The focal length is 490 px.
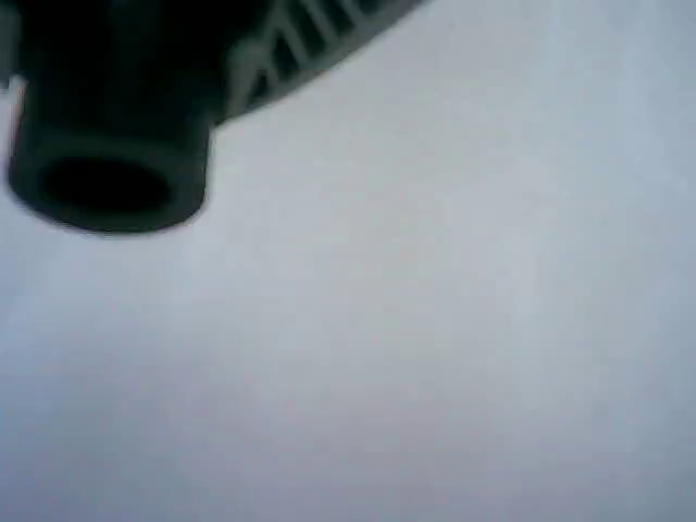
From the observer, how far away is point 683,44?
0.148 meters

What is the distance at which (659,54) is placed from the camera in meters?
0.150

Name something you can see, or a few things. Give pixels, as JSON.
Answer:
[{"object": "black sleeve", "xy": [110, 163]}]
